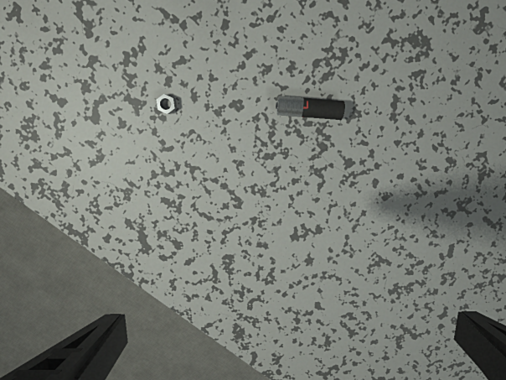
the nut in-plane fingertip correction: left: 8.7 cm, up: 7.7 cm
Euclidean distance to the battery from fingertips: 16.4 cm
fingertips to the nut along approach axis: 15.5 cm
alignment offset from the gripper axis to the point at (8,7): left: 19.2 cm, up: 14.4 cm
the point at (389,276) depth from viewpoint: 27.0 cm
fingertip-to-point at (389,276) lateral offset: right: 10.5 cm
